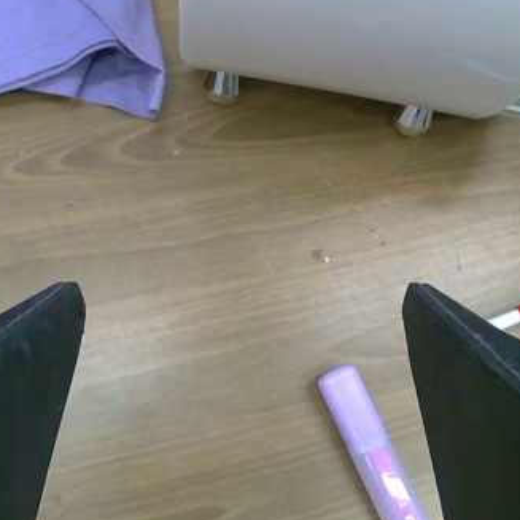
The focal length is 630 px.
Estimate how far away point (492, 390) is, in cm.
9.5
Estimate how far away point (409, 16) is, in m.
0.256
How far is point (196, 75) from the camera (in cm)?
40.4
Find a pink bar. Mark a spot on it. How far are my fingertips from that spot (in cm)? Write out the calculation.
Where the fingertips would meet: at (241, 297), depth ≈ 14.9 cm
Pink bar: at (380, 490), depth ≈ 33.2 cm
Ahead = object depth - fingertip depth = 33.2 - 14.9 = 18.3 cm
Right of the fingertips ≈ 6.7 cm
Down from the fingertips ≈ 12.7 cm
Straight-line distance = sqrt(ahead^2 + right^2 + down^2) = sqrt(18.3^2 + 6.7^2 + 12.7^2) = 23.3 cm
